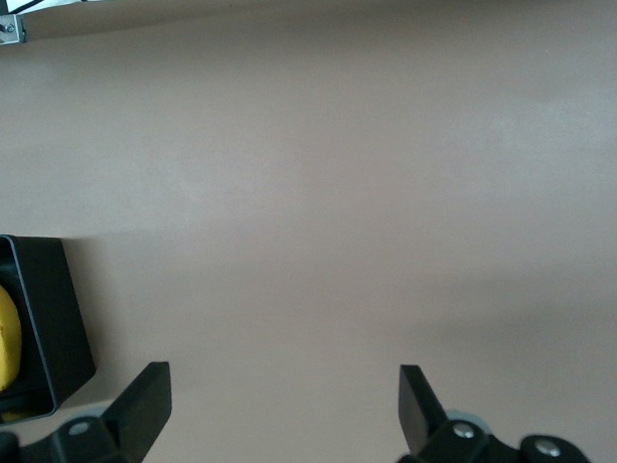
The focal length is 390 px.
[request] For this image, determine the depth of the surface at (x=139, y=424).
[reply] Close to 4.9 in.
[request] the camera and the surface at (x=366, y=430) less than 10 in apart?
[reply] nope
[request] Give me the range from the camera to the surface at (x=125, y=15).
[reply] It's roughly 23.0 in from the lens.
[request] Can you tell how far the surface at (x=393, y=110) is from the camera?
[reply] The camera is 22.1 in from the surface at (x=393, y=110).
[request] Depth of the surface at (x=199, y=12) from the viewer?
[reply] The camera is 22.7 in from the surface at (x=199, y=12).
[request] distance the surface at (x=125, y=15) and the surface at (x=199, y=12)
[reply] Just about 4.5 in.
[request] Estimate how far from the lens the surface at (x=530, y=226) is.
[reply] Around 21.8 in.
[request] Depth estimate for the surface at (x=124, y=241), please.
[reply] Roughly 23.4 in.
